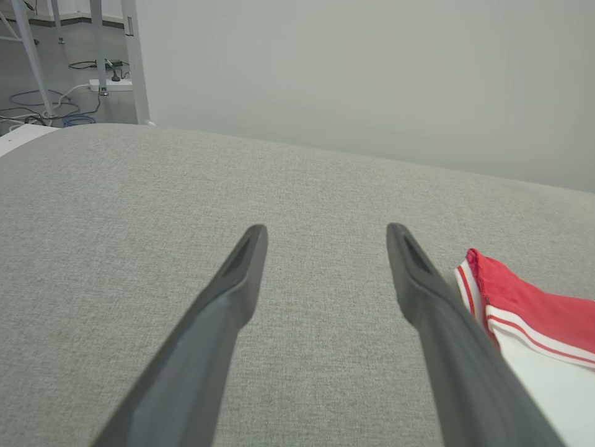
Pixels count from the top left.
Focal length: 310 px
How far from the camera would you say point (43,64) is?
167.6 cm
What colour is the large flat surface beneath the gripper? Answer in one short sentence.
The surface is grey.
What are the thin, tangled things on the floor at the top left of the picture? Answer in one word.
Cables
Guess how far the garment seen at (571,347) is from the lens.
22.0 cm
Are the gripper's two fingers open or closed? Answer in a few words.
Open, with a gap between
